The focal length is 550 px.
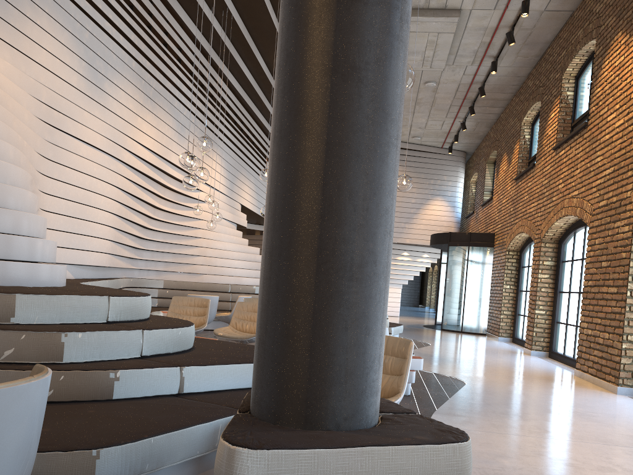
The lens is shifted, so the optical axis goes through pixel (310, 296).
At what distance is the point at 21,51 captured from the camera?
5.20 m

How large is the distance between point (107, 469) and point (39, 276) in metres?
2.11

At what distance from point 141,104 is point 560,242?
25.3 ft

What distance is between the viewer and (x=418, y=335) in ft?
43.0

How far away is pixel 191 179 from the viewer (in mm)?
5613

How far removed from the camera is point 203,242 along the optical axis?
11.0 m

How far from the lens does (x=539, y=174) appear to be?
1084 centimetres

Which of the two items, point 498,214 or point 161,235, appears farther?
point 498,214

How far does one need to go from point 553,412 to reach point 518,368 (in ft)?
10.5

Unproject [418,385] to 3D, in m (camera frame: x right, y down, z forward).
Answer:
(1.25, 1.03, 6.28)

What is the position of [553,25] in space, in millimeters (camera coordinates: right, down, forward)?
(4491, -4995, 10057)

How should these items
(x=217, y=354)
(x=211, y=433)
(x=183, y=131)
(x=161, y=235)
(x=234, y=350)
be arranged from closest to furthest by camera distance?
(x=211, y=433) < (x=217, y=354) < (x=234, y=350) < (x=183, y=131) < (x=161, y=235)

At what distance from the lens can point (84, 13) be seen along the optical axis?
20.6 ft

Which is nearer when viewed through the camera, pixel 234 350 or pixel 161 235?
pixel 234 350

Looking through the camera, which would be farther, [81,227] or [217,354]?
[81,227]

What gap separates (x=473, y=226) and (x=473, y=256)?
3.95 metres

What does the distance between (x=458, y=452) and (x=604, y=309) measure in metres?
6.84

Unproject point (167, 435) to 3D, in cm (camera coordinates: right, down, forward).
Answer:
(-64, 62, 245)

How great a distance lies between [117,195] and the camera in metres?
7.38

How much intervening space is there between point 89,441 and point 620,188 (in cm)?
725

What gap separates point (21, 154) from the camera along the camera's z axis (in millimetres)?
4488

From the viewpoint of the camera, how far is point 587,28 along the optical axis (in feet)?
28.8

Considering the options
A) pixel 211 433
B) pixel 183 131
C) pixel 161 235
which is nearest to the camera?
pixel 211 433
